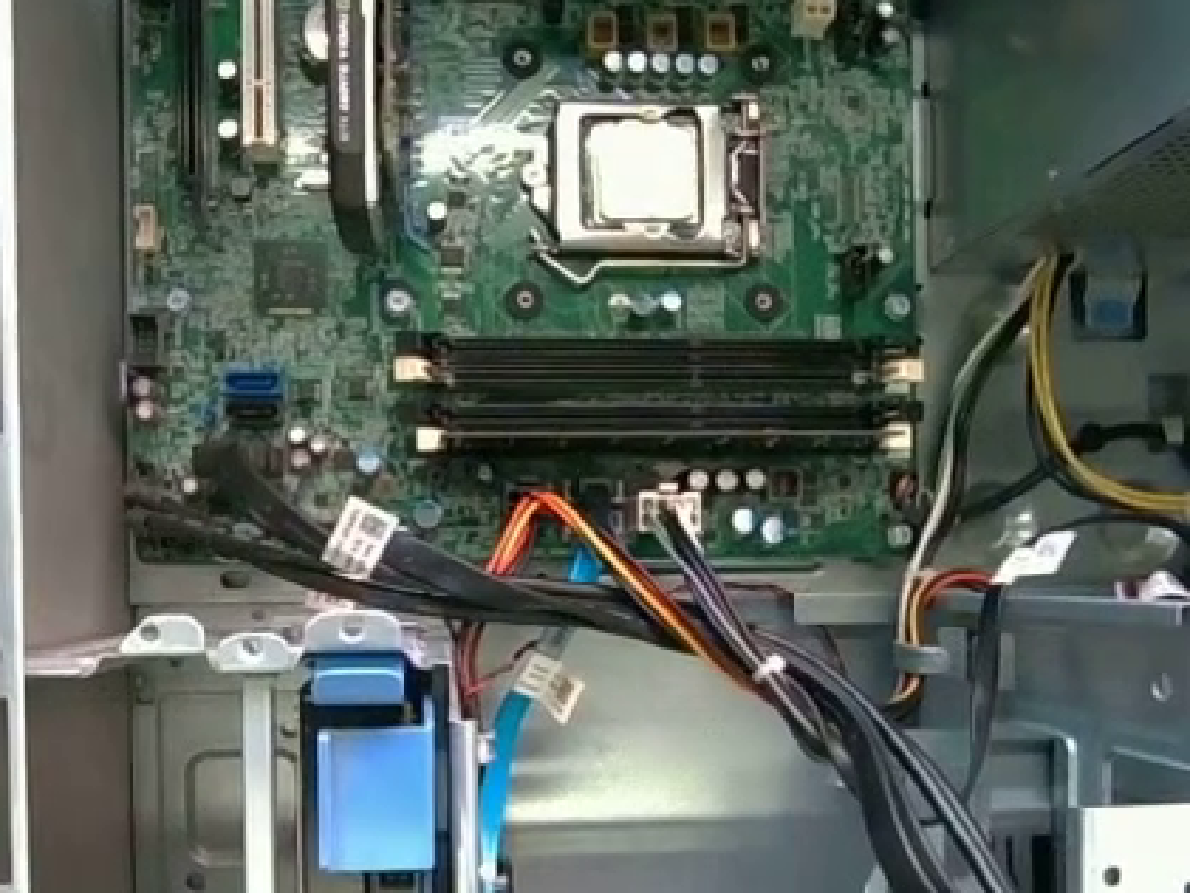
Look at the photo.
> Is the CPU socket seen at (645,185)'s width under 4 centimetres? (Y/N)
N.
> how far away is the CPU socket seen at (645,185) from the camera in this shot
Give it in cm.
About 34.3 centimetres.
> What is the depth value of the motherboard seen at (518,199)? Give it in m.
About 0.343 metres.
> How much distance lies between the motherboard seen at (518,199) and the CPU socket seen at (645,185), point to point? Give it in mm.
About 39 millimetres.
